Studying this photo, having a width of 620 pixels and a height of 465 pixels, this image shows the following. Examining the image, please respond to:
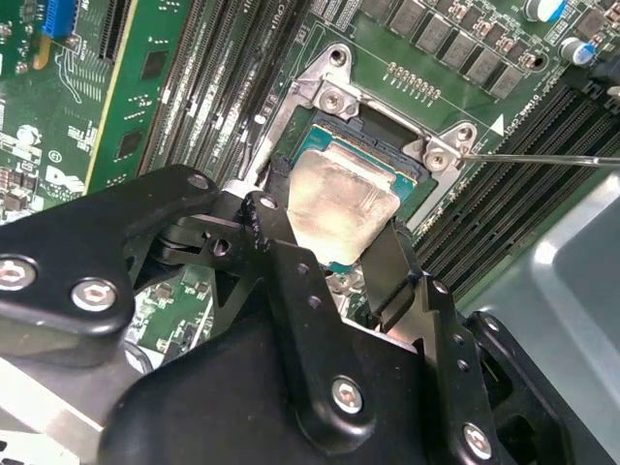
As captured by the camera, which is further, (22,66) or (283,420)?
(22,66)

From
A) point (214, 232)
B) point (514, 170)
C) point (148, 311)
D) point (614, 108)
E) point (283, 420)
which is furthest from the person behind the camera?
point (148, 311)

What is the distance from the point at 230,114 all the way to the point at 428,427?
0.390 feet

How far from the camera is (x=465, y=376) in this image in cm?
8.2

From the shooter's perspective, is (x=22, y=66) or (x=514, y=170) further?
(x=514, y=170)

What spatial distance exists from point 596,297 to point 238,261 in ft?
0.438

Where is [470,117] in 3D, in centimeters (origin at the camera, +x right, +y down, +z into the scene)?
(6.0, -4.2, 14.2)

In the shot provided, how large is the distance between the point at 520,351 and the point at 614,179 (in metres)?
0.097

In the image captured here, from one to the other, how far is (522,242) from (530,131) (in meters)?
0.053

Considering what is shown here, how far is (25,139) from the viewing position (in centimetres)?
15.0

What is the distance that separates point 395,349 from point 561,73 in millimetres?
116

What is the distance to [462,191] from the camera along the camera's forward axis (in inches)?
6.25

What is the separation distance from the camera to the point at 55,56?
134 mm

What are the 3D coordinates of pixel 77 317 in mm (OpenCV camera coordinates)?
(-34, 13, 56)

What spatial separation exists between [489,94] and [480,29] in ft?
0.073

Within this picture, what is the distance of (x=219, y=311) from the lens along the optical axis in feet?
0.339

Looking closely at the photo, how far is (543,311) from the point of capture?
0.158 metres

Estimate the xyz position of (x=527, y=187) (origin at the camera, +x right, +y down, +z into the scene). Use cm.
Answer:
(9.0, -1.8, 15.7)

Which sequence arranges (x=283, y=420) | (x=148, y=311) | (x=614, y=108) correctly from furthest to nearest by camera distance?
(x=148, y=311) > (x=614, y=108) > (x=283, y=420)

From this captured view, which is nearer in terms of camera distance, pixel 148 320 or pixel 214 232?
pixel 214 232

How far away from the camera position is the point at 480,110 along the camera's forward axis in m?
0.140

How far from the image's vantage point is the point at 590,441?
0.085 m

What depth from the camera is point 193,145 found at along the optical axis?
0.490 feet
